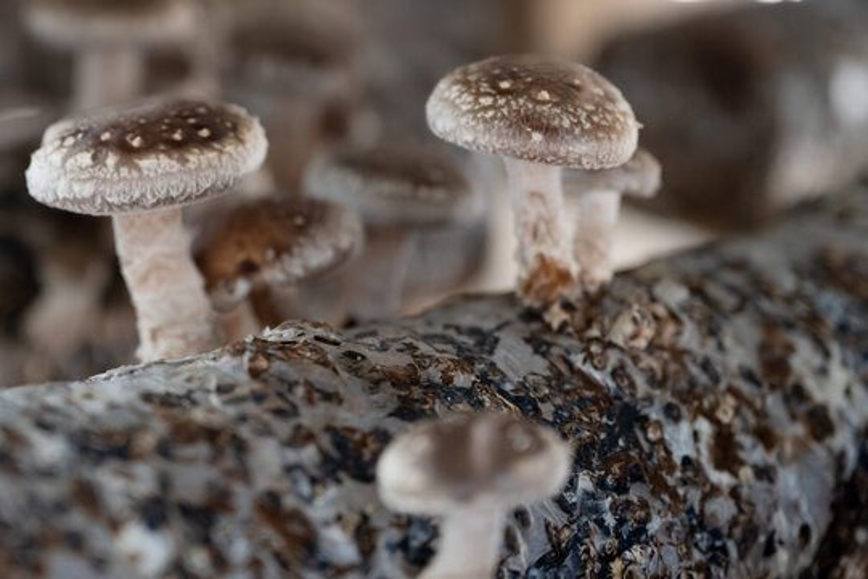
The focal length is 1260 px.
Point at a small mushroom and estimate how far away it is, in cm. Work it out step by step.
Location: (151, 198)
Edges: (135, 105), (177, 356)
Span in the image = sqrt((177 - 135)**2 + (356 - 105)**2) = 254 px
Actual span ~ 5.6 cm
Depth = focal length * actual span / span in the image = 1260 * 5.6 / 254 = 27.8 cm
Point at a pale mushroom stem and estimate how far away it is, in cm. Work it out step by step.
Location: (164, 285)
Edges: (142, 213), (185, 354)
Span in the image = sqrt((185 - 142)**2 + (354 - 213)**2) = 147 px
Actual span ~ 3.7 cm
Depth = focal length * actual span / span in the image = 1260 * 3.7 / 147 = 31.7 cm
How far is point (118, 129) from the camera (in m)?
0.275
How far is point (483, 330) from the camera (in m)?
0.304
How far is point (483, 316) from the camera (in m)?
0.313
